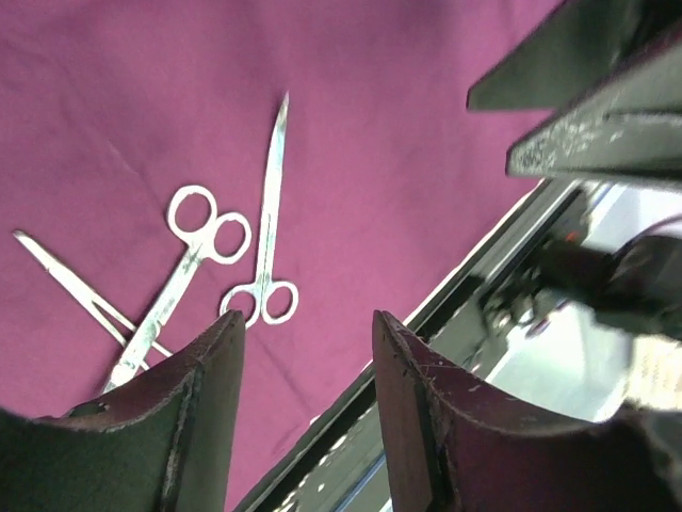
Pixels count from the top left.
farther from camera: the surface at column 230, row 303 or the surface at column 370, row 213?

surface at column 370, row 213

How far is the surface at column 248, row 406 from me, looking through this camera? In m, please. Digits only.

0.294

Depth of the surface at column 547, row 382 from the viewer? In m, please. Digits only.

0.636

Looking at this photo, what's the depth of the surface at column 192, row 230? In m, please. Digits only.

0.233

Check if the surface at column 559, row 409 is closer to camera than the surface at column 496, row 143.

No.

